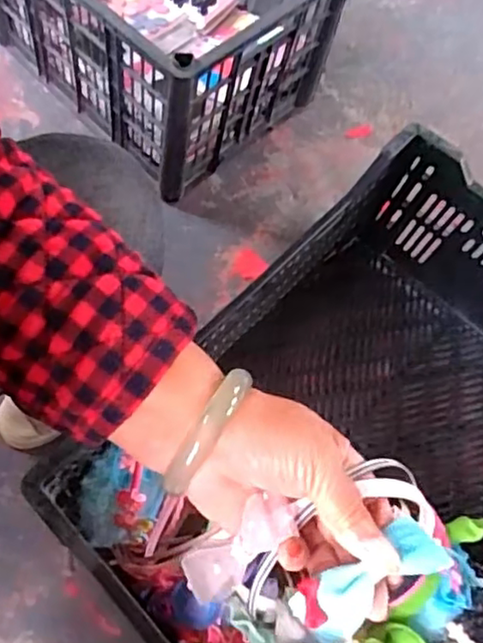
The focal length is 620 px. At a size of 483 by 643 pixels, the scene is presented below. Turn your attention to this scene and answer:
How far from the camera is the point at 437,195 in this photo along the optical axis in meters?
0.798

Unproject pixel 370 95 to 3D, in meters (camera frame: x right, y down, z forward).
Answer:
(0.215, -0.392, 1.083)

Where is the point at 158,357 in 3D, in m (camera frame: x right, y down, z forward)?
(-0.043, 0.017, 0.305)

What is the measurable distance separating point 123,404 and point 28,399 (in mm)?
57

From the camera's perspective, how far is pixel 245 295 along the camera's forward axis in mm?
676

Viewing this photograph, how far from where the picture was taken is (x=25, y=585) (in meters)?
0.712

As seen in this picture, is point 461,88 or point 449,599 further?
point 461,88

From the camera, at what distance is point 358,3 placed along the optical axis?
1.205 metres

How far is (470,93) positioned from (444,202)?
41.2cm

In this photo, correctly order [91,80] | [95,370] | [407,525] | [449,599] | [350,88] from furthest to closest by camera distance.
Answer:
[350,88] → [91,80] → [449,599] → [407,525] → [95,370]

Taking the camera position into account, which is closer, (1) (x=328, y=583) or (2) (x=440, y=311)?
(1) (x=328, y=583)

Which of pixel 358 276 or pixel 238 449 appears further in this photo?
pixel 358 276

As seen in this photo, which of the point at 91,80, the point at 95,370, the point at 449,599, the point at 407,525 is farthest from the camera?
the point at 91,80

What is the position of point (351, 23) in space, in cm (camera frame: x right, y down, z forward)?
(20.0, -56.3, 116.6)

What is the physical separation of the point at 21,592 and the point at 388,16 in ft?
3.701

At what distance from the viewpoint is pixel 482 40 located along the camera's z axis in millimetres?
1168

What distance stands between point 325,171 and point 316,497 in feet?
2.497

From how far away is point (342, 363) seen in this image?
86.1 cm

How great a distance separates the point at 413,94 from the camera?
1090mm

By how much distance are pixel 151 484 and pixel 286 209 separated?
504 millimetres

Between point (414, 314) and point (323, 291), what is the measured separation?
0.432 ft

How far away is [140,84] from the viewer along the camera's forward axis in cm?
81.6

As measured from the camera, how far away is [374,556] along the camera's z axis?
315 millimetres
